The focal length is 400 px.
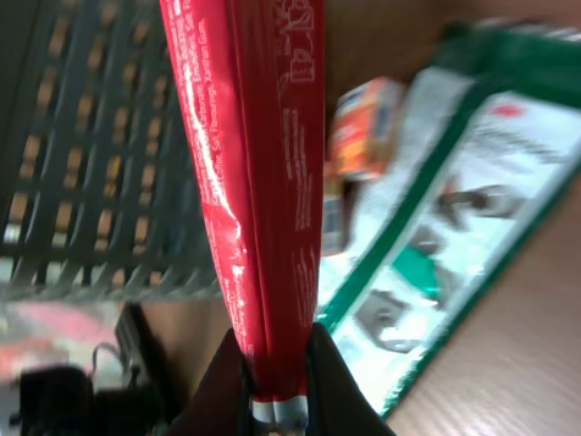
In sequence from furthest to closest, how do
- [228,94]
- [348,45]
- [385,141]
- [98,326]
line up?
[98,326] > [348,45] > [385,141] > [228,94]

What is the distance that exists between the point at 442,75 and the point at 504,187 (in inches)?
3.98

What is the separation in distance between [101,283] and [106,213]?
0.05 meters

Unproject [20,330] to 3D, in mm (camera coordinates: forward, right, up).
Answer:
(926, -658, -273)

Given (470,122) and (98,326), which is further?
(98,326)

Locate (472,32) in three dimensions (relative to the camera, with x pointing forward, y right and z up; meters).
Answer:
(0.284, 0.129, 0.132)

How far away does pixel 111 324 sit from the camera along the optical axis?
106.0cm

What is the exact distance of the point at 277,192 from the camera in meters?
0.07

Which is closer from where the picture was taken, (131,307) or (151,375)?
(151,375)

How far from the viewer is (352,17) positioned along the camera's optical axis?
1.282ft

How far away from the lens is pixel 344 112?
32.0 cm

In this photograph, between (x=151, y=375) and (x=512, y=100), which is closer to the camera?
(x=512, y=100)

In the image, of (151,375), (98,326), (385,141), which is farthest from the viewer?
(98,326)

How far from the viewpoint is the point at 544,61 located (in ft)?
0.80

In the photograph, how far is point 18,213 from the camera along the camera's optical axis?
0.21 m

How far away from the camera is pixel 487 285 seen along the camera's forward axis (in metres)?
0.24

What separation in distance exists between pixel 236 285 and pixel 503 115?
0.789ft

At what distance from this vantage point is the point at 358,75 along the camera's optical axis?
367 millimetres

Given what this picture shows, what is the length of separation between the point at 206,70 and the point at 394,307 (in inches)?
9.60

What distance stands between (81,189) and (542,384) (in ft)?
0.92

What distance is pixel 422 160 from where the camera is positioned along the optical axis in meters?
0.28

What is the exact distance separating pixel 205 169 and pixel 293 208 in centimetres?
1.6

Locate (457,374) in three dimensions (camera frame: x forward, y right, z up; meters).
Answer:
(0.248, 0.102, -0.096)
